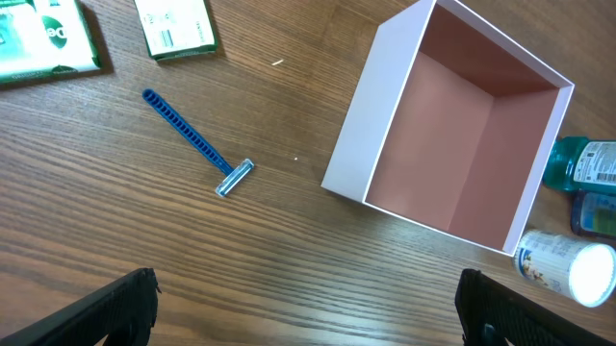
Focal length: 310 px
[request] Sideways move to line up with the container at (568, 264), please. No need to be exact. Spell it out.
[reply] Thirty-two centimetres to the right.
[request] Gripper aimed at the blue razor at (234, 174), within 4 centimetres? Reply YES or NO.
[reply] NO.
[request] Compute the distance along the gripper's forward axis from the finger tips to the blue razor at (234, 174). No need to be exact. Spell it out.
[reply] Twenty centimetres.
